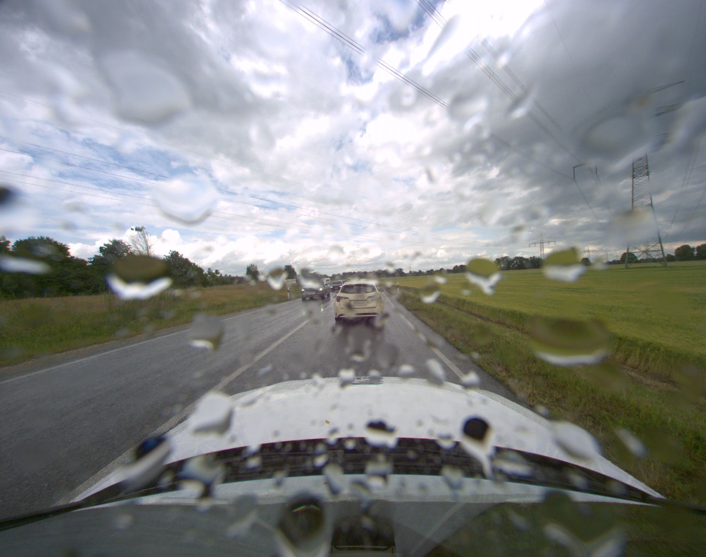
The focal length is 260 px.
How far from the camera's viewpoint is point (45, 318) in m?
2.93

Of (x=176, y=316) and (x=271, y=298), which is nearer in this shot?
(x=176, y=316)

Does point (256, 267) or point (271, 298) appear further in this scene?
point (256, 267)

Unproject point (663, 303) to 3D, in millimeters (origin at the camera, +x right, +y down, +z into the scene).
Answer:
(15127, 1312, 13064)

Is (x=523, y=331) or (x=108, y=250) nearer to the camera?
(x=523, y=331)

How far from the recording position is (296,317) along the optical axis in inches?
423

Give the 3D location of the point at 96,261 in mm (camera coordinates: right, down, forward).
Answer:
(-61284, -3618, 61999)

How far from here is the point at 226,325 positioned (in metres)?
9.32

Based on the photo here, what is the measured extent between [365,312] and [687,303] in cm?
1648

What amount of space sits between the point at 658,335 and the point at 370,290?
7482 millimetres

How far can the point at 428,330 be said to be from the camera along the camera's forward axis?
7.41 m

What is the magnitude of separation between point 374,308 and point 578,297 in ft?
55.4

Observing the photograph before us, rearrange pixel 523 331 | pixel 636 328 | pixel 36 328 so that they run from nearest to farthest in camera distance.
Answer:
pixel 36 328
pixel 636 328
pixel 523 331

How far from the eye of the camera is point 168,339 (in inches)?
282

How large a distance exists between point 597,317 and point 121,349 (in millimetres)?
14525

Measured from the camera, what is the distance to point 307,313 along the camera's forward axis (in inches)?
479

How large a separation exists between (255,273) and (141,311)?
5658 centimetres

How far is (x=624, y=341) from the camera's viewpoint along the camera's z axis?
6.35m

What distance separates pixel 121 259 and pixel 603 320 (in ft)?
286

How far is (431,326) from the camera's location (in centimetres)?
801

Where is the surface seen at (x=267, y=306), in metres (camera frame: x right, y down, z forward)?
(-5.55, 1.81, 16.14)

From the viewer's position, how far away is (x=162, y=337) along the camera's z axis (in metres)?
7.54

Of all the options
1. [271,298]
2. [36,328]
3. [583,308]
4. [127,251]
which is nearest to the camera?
[36,328]
